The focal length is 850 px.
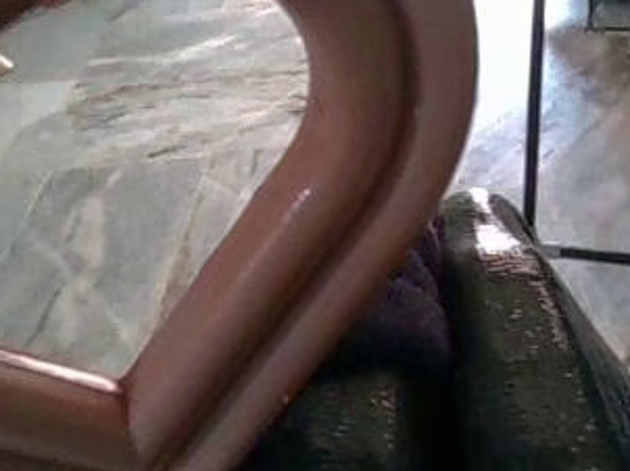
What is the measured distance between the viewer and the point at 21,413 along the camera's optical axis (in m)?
0.063

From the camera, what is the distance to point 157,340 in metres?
0.067

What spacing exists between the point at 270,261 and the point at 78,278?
1.375 meters

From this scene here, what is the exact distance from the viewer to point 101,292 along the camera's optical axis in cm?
135.1

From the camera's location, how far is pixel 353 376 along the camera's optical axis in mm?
62

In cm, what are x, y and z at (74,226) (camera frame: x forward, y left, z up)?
(148.3, 41.1, 1.7)

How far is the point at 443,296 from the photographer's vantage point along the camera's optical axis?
2.79 inches

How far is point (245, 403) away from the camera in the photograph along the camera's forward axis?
6.3 centimetres

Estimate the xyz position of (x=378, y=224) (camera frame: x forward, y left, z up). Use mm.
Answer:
(62, -5, 1)

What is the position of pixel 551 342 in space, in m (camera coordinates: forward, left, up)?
(0.063, -0.018, -0.008)

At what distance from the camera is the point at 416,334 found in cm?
6.5

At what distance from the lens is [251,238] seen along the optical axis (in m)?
0.064

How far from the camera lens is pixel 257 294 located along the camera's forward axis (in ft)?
0.204
